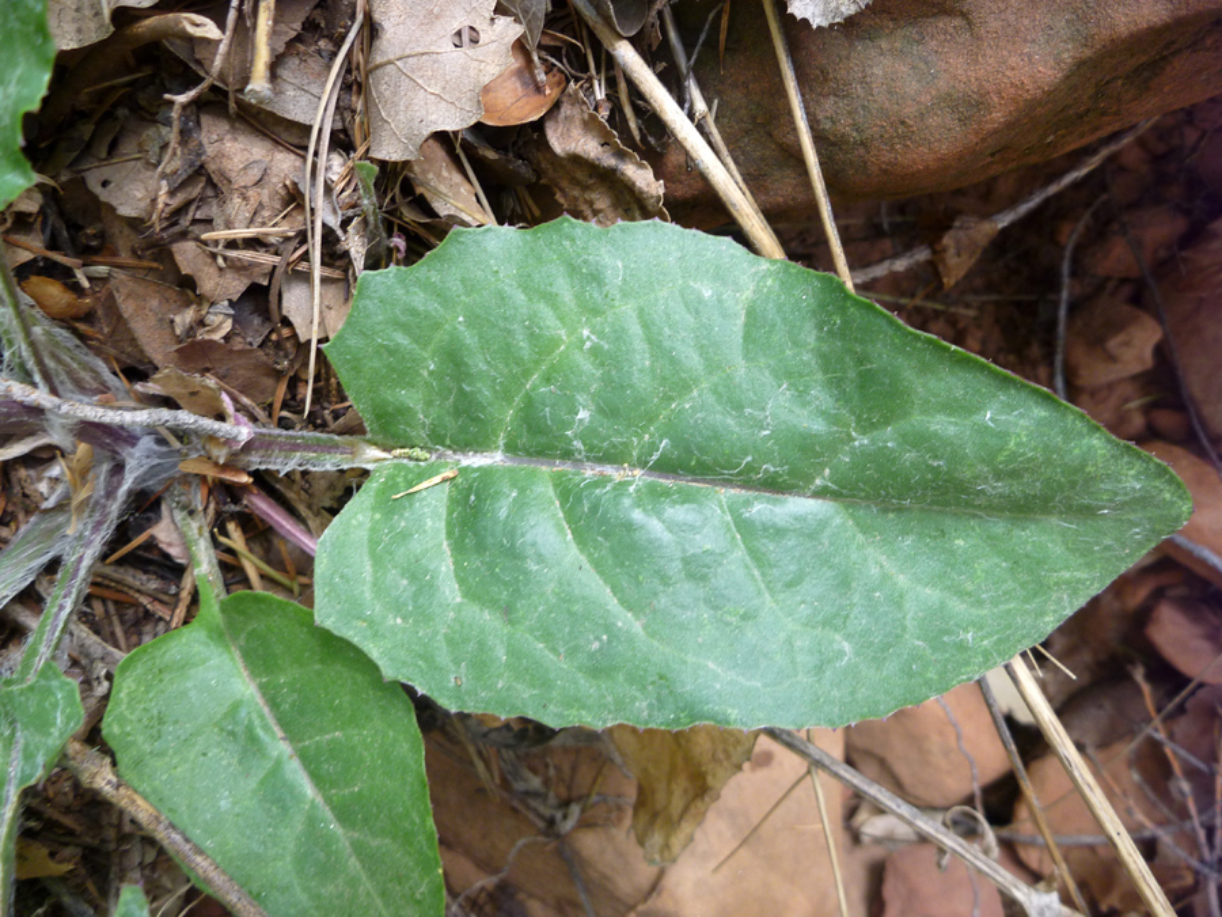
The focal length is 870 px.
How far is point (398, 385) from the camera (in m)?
0.121
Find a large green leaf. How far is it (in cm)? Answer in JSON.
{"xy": [704, 485], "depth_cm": 11.4}
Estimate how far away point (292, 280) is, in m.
0.132
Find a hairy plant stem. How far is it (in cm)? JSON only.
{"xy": [76, 567], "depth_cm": 12.3}
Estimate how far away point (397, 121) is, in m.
0.127
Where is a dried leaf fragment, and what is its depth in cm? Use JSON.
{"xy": [678, 780], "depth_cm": 15.4}
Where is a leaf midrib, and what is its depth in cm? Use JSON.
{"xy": [735, 488], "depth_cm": 11.3}
